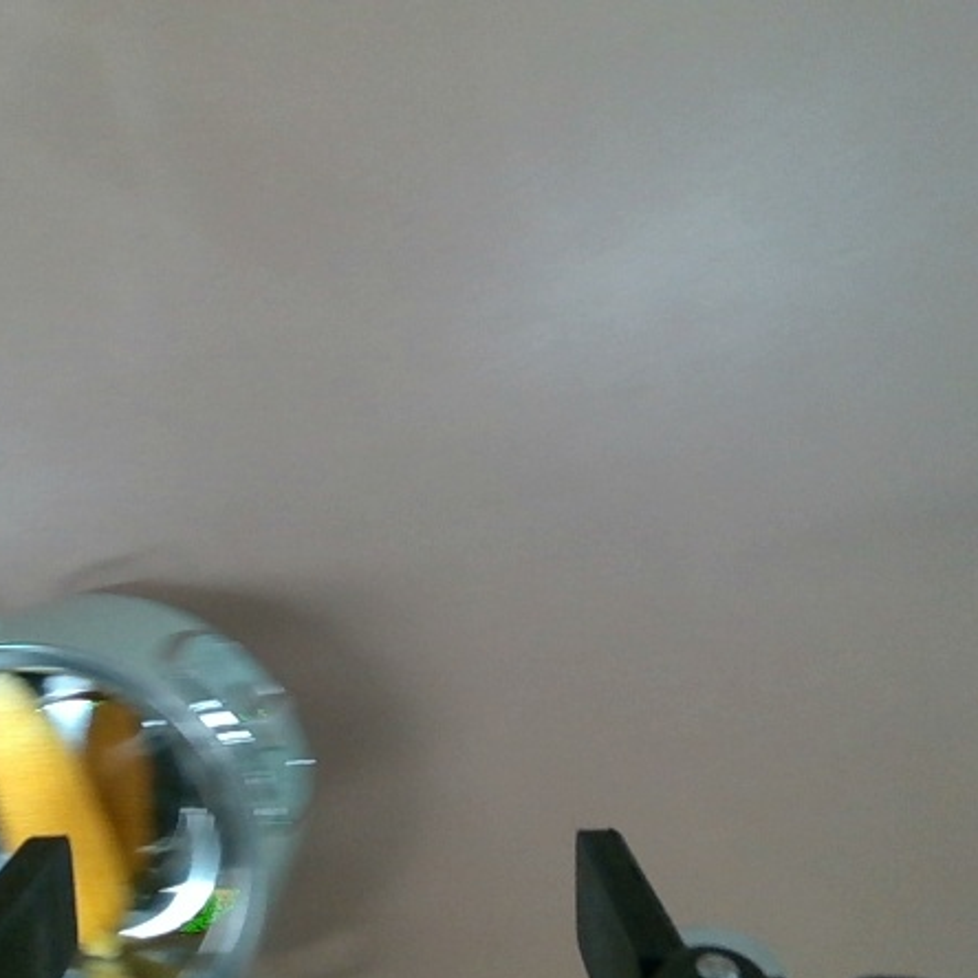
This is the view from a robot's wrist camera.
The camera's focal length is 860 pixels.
Q: How far is it, along the gripper's heading, from the fingertips to the corn at (36, 783) (centimeters)?
A: 25.8 cm.
Q: Operator check: the corn at (36, 783) left or right of TCP?
A: Going by the photo, left.
